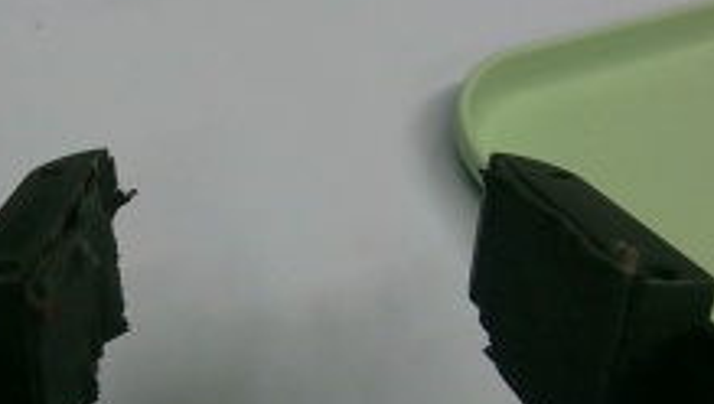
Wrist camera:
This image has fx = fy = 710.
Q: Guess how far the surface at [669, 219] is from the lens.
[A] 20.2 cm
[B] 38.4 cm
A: A
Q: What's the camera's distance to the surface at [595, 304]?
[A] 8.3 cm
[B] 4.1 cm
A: A
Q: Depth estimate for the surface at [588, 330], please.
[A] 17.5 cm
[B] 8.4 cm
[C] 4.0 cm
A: B
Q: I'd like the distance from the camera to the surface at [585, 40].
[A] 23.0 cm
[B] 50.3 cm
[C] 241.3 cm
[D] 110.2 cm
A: A
